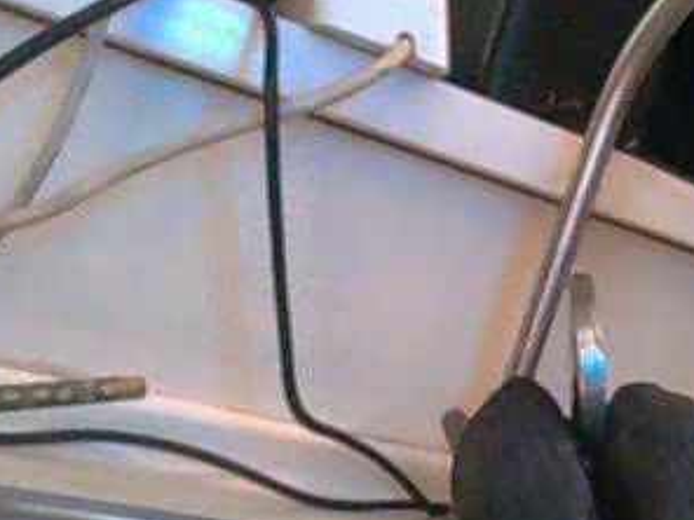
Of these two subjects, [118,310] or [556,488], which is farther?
[118,310]

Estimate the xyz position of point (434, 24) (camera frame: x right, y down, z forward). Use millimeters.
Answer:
(44, -114, 473)

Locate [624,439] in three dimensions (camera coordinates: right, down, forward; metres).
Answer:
(0.026, 0.017, 0.084)

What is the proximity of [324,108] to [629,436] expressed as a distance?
41.4 cm

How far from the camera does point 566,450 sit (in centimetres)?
8.1

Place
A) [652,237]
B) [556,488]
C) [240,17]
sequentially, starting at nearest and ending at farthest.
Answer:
[556,488] < [240,17] < [652,237]

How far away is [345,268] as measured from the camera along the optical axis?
51.8 cm

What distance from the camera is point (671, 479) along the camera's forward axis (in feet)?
0.246

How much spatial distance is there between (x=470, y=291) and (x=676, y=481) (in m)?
0.466

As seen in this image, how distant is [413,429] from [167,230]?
6.98 inches

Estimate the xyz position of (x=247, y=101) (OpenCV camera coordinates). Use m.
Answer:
(-0.046, -0.076, 0.484)

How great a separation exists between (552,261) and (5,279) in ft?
0.870

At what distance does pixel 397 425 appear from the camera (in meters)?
0.542

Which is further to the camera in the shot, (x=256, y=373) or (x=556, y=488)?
(x=256, y=373)

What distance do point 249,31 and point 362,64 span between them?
0.181 feet

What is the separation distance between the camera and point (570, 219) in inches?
19.08

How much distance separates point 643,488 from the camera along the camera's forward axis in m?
0.075

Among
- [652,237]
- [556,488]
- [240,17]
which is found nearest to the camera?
[556,488]

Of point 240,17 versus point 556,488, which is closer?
point 556,488

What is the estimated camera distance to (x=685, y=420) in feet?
0.282

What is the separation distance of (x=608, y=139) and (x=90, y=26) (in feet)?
0.813

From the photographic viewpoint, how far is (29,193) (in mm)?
448

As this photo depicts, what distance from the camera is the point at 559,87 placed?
636 millimetres
